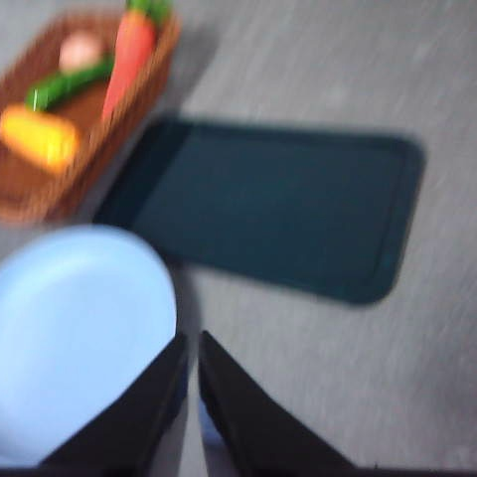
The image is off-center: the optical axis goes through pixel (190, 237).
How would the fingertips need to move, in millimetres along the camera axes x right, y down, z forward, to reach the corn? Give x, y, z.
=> [-156, -132, 337]
